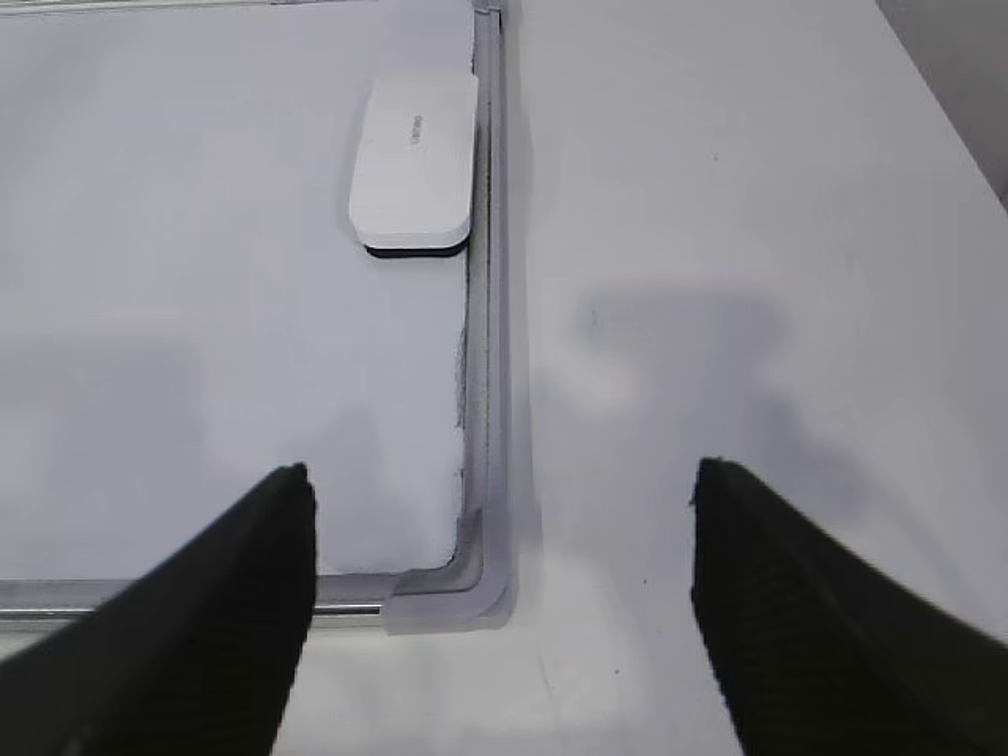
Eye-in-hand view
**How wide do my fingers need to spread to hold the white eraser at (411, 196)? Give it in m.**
That'd be about 0.061 m.

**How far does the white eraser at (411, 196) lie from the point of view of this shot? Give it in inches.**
About 15.2 in from the camera.

